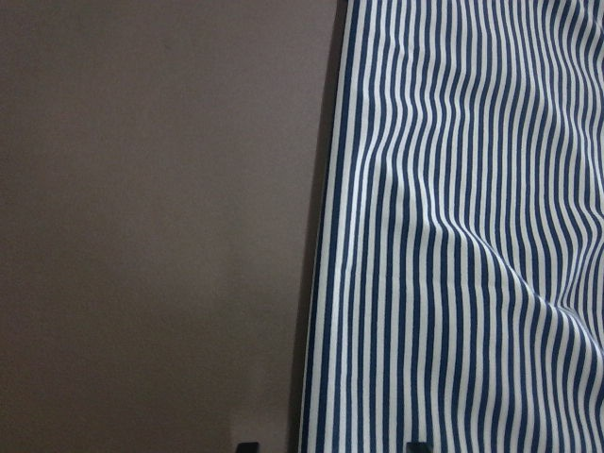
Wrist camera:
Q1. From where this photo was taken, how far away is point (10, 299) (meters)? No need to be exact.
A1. approx. 0.15 m

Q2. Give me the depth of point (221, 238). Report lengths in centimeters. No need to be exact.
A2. approx. 17 cm

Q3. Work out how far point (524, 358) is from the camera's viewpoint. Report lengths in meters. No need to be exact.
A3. approx. 0.20 m

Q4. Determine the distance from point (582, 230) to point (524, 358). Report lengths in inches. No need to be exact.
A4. approx. 3 in

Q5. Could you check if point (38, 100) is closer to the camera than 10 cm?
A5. no

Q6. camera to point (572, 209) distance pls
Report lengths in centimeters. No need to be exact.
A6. approx. 24 cm

